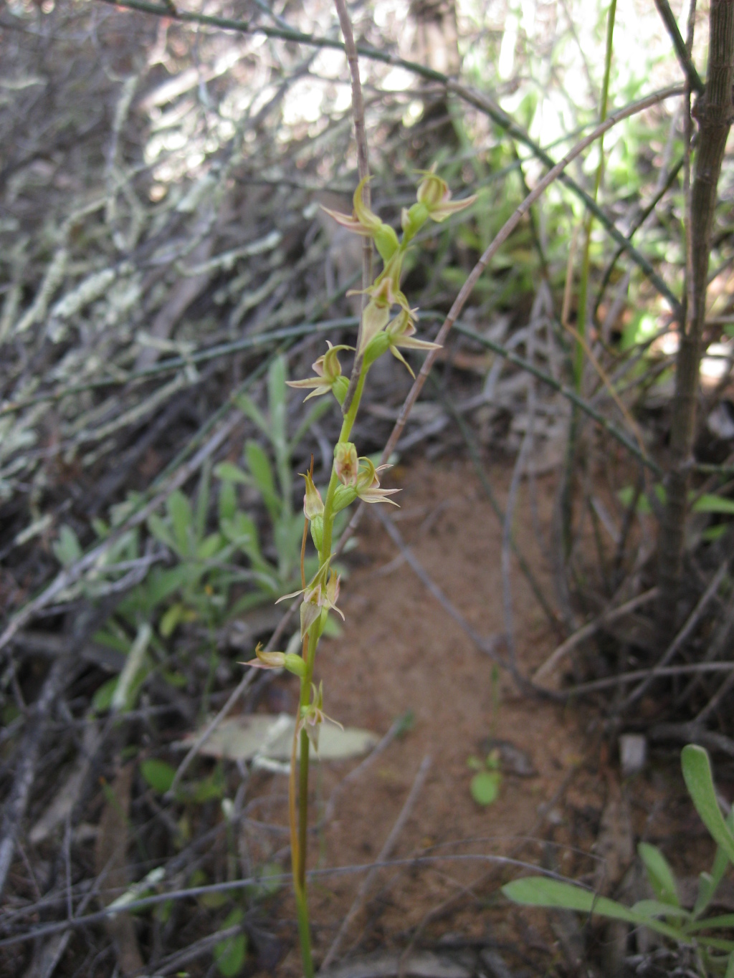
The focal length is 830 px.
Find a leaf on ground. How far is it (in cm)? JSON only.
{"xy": [279, 739], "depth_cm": 31.1}
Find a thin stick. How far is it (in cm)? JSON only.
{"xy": [380, 860], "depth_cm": 27.4}
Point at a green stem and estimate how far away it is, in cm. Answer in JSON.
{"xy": [303, 807], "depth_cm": 20.3}
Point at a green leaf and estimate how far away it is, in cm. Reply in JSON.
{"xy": [277, 402], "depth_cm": 34.9}
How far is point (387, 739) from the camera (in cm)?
30.8
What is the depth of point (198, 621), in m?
0.337
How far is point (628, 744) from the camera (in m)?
0.286
